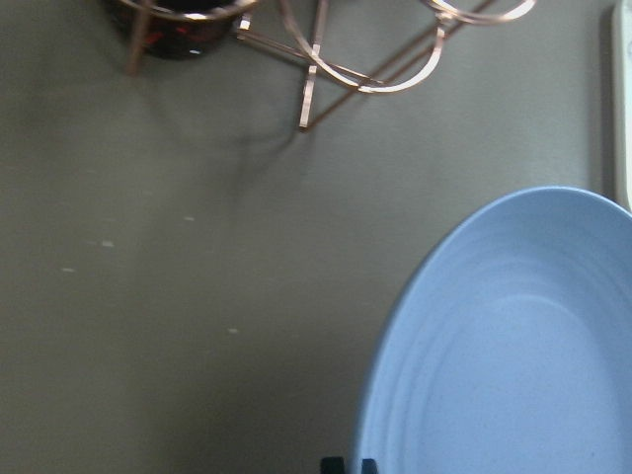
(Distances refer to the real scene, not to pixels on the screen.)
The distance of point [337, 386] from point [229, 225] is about 98 millimeters.
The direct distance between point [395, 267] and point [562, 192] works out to 96 millimeters.
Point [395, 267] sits 263 millimeters from the camera.
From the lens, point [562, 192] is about 199 millimeters away.
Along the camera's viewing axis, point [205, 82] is 225 millimeters out.
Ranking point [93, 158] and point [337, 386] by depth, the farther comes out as point [337, 386].
